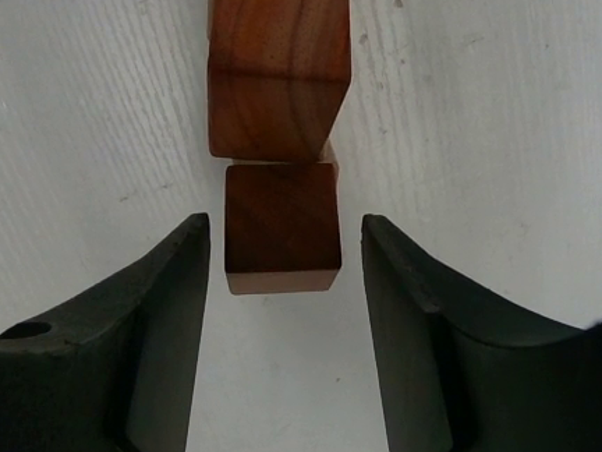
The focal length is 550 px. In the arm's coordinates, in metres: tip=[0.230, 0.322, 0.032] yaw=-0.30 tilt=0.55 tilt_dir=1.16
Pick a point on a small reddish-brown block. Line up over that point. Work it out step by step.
Small reddish-brown block: at (280, 243)
Going straight down, the gripper lands at: (290, 212)
Offset right in the picture ≈ -0.003 m
Offset up in the picture ≈ -0.008 m
Picture right, in the arm's axes = (cos(yaw), sin(yaw)) = (cos(-0.30), sin(-0.30)) = (0.955, -0.296)
Picture up, in the arm's axes = (-sin(yaw), cos(yaw)) = (0.296, 0.955)
Move = offset right × picture right + offset up × picture up = -0.003 × (0.955, -0.296) + (-0.008) × (0.296, 0.955) = (-0.005, -0.007) m
Target = tip + move = (0.230, 0.322) + (-0.005, -0.007) = (0.225, 0.315) m
Length of the move = √((-0.005)² + (-0.007)²) = 0.009 m
Lined up already (within 0.02 m)? 0.009 < 0.02, so yes
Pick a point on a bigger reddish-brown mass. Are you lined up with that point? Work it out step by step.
Bigger reddish-brown mass: at (276, 39)
Going straight down, the gripper lands at: (290, 212)
Offset right in the picture ≈ -0.003 m
Offset up in the picture ≈ 0.048 m
Picture right, in the arm's axes = (cos(yaw), sin(yaw)) = (cos(-0.30), sin(-0.30)) = (0.955, -0.296)
Picture up, in the arm's axes = (-sin(yaw), cos(yaw)) = (0.296, 0.955)
Move = offset right × picture right + offset up × picture up = -0.003 × (0.955, -0.296) + 0.048 × (0.296, 0.955) = (0.011, 0.047) m
Target = tip + move = (0.230, 0.322) + (0.011, 0.047) = (0.241, 0.369) m
Length of the move = √(0.011² + 0.047²) = 0.048 m
Lined up (within 0.02 m)? 0.048 ≥ 0.02, so no
